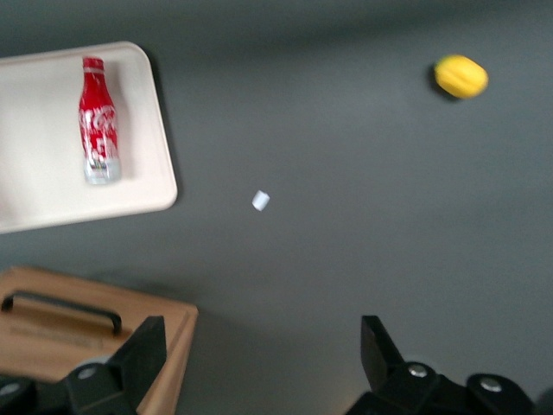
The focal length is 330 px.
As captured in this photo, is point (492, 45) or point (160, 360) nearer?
point (160, 360)

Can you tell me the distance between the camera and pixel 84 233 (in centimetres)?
58.1

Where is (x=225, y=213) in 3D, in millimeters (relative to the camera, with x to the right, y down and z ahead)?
(-96, 9, 586)

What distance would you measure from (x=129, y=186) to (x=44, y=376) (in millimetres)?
296

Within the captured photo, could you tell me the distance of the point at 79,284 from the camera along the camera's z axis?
1.899 feet

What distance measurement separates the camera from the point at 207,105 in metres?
0.55

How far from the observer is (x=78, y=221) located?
0.58 m

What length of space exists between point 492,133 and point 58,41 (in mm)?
735

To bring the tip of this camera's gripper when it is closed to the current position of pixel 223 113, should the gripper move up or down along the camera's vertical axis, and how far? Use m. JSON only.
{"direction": "up", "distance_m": 0.209}

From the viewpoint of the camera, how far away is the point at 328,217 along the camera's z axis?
597mm

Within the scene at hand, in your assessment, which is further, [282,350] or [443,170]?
[282,350]

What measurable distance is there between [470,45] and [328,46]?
23.7cm

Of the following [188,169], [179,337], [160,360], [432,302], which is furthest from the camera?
[432,302]

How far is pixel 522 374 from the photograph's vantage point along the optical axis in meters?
0.69

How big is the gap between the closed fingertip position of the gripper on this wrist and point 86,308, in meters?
0.43

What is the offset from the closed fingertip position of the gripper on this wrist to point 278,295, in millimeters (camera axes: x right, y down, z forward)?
(6, 110, 470)

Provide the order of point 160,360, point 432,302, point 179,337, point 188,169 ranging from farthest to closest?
point 432,302, point 188,169, point 179,337, point 160,360

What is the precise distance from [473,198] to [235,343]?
523mm

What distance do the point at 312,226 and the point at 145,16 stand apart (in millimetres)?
433

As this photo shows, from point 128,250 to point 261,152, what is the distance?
294 mm

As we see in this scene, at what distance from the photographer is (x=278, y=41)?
530mm

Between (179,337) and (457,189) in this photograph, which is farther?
(457,189)

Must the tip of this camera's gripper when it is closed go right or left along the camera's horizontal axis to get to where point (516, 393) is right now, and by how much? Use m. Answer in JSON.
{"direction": "right", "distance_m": 0.071}

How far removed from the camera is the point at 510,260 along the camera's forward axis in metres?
0.63

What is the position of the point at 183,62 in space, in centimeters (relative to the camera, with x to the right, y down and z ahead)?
(-15.5, -23.3, 53.0)

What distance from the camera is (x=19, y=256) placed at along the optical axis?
584 mm

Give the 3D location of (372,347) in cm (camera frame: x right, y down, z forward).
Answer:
(3.3, 4.9, 11.7)
